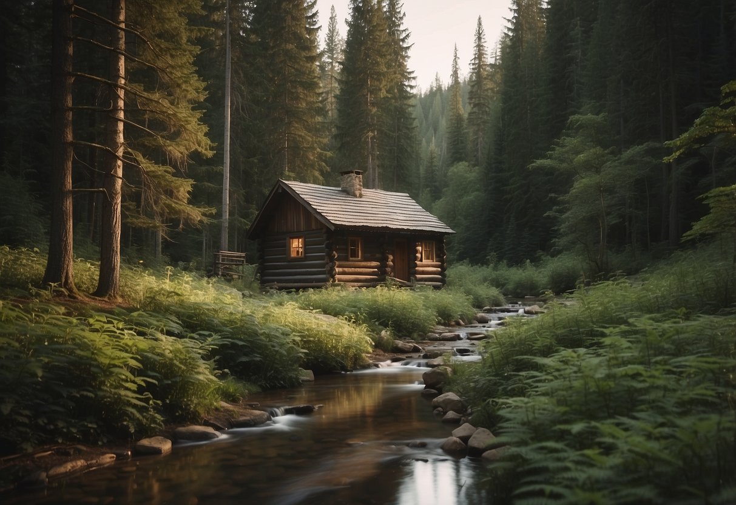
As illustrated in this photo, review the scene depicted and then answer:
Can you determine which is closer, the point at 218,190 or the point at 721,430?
the point at 721,430

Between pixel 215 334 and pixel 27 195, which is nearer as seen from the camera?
pixel 215 334

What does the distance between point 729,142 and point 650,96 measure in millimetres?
19737

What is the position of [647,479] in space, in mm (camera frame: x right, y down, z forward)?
(1775, 1438, 3197)

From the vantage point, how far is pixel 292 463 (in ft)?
20.6

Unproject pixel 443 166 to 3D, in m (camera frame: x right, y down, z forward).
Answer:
(11.78, -13.34, 78.25)

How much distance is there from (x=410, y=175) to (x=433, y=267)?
24.6 m

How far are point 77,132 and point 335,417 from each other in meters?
17.6

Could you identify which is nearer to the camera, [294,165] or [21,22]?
[21,22]

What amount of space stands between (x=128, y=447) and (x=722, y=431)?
6444 mm

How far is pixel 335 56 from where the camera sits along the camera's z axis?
2795 inches

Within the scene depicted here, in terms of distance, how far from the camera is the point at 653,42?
2662cm

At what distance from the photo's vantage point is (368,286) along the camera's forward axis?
23500 millimetres

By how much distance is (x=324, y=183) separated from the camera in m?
38.7

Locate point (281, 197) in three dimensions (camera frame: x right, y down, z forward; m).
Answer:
(-4.18, -2.67, 24.47)

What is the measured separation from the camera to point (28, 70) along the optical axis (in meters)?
28.8

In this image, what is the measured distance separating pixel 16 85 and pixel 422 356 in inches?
1168

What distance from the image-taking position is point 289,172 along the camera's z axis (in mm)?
32969

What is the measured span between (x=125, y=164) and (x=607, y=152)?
23394 millimetres

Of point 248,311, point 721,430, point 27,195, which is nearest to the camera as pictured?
point 721,430

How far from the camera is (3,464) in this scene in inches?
210

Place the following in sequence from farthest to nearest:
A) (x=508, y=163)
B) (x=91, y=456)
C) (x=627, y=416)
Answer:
(x=508, y=163) → (x=91, y=456) → (x=627, y=416)

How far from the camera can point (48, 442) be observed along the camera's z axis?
5.87 m
